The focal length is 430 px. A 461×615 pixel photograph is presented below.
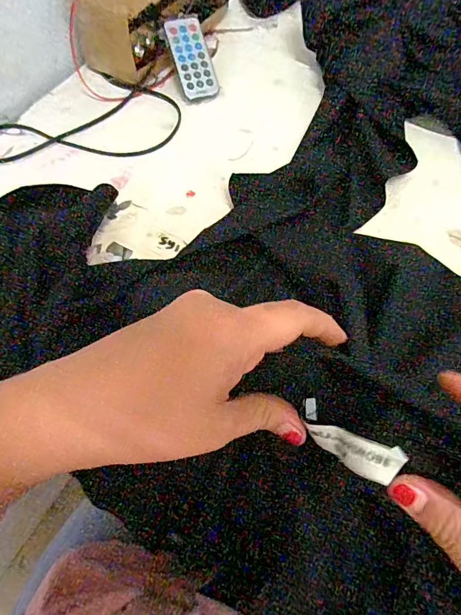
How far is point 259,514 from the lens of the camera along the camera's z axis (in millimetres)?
316

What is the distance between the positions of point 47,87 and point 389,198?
1.234 ft

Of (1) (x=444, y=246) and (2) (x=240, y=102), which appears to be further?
(2) (x=240, y=102)

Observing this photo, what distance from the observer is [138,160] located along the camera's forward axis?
16.64 inches

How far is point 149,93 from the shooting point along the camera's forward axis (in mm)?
463

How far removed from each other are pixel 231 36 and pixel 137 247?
0.312 meters

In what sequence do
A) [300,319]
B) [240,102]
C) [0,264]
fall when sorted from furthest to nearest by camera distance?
1. [240,102]
2. [0,264]
3. [300,319]

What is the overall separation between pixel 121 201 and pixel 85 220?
5.7 centimetres

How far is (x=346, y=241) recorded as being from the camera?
377 mm

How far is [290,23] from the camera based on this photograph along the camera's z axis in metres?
0.513

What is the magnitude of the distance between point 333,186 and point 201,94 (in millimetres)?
181

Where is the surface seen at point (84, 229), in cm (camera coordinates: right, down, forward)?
(-12.0, -6.4, 35.1)

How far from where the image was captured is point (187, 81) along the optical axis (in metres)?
0.448

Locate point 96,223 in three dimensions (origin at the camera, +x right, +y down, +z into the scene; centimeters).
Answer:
(-11.3, -7.0, 35.8)

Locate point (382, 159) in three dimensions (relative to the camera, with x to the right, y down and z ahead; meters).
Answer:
(0.145, -0.140, 0.404)

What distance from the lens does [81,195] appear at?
0.350m

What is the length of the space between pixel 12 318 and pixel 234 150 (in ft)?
0.850

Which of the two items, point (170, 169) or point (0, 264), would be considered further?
point (170, 169)

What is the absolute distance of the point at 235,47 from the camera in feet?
1.628

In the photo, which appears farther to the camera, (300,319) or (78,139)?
(78,139)

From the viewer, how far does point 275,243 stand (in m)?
0.369

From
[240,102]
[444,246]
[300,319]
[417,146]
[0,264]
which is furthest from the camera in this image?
[240,102]

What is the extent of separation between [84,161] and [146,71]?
0.424 feet
